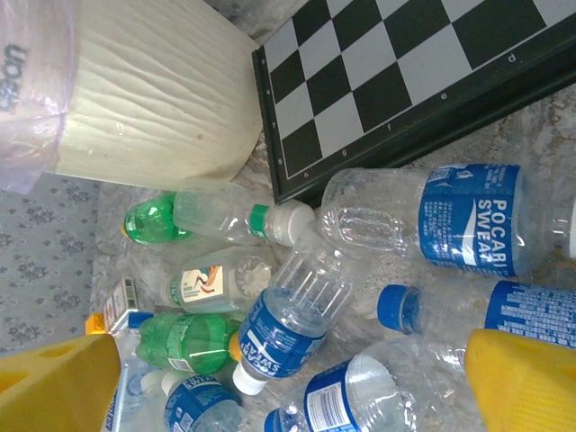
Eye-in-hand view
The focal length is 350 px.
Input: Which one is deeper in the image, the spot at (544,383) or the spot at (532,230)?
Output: The spot at (532,230) is further.
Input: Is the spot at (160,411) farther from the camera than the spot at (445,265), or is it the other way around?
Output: The spot at (160,411) is farther.
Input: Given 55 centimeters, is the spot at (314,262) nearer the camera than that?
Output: yes
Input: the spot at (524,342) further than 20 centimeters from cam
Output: no
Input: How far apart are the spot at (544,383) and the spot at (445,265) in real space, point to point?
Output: Approximately 14.4 centimeters.
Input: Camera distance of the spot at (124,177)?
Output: Roughly 37.1 centimeters from the viewpoint.
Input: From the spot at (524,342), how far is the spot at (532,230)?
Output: approx 11.3 centimeters
